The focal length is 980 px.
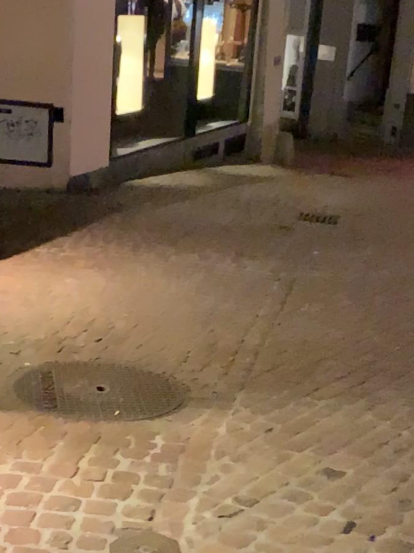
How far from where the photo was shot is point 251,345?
454 cm

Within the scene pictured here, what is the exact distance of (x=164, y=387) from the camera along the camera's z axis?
392cm

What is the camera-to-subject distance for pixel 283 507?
2.89m

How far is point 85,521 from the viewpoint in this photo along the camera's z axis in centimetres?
276

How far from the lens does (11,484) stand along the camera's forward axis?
295 centimetres

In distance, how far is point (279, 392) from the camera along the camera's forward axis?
392cm
